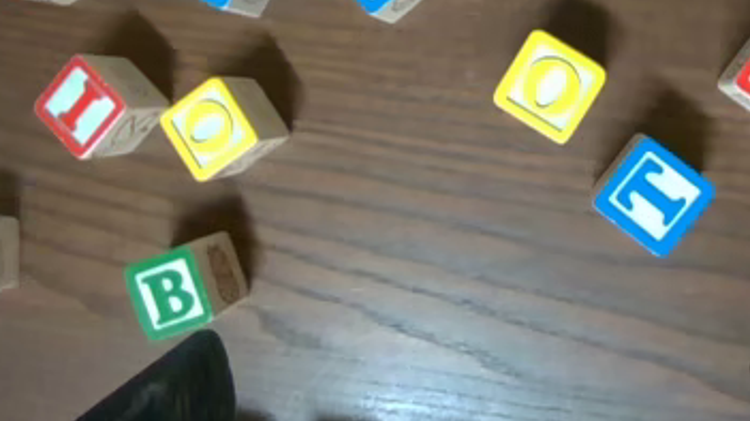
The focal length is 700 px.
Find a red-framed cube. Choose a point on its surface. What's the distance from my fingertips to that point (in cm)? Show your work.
Where the fingertips would meet: pixel (472, 377), depth ≈ 9.5 cm
Red-framed cube: pixel (103, 103), depth ≈ 26.2 cm
Ahead = object depth - fingertip depth = 26.2 - 9.5 = 16.7 cm
Right of the fingertips ≈ -14.0 cm
Down from the fingertips ≈ -4.2 cm
Total distance = √(ahead² + right² + down²) = √(16.7² + (-14.0)² + (-4.2)²) = 22.2 cm
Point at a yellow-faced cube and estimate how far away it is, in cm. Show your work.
Pixel: (550, 86)
Edge pixels: (514, 64), (586, 109)
Size in pixels = √((586 - 514)² + (109 - 64)²) = 85 px
Physical size ≈ 2.9 cm
Distance = focal length · physical size / size in pixels = 700 · 2.9 / 85 = 23.9 cm
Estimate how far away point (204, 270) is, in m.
0.26
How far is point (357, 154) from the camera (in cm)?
27.9
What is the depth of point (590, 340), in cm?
26.8
